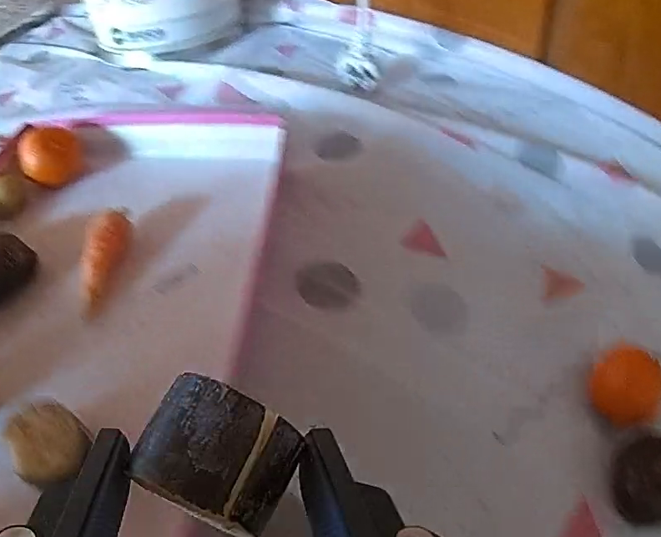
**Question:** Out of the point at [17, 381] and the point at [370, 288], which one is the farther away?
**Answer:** point at [370, 288]

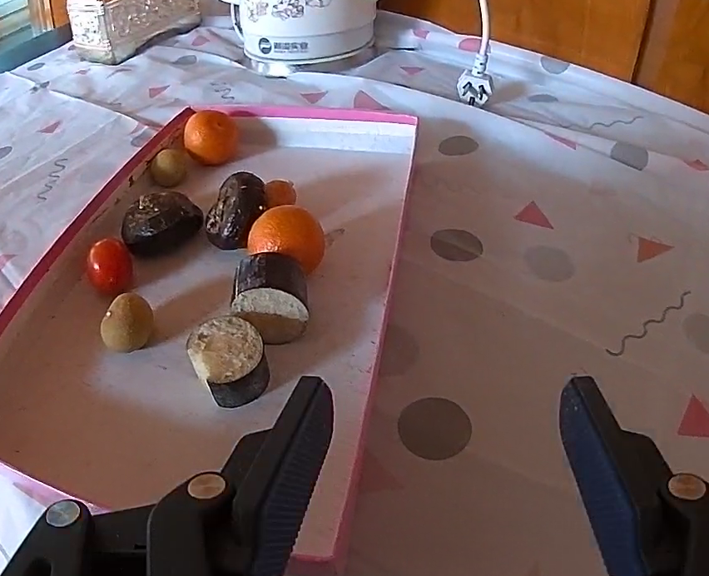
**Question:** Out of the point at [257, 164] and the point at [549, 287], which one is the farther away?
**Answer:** point at [257, 164]

